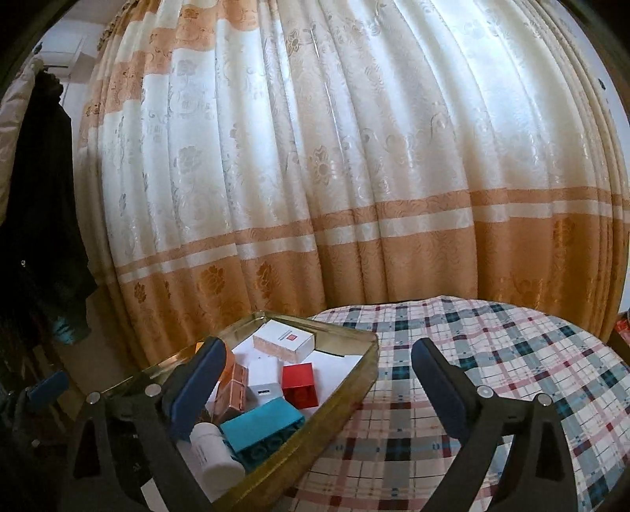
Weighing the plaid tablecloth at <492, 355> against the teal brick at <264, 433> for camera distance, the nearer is the teal brick.
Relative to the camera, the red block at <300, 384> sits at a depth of 21.0 cm.
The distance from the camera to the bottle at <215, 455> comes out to 12.3 cm.
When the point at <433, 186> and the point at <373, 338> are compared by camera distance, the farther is the point at <433, 186>.
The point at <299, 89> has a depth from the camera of 41.9 cm.
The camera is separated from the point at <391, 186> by 40.9 cm.
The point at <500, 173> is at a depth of 34.0 cm.
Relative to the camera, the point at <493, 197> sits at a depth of 35.9 cm.
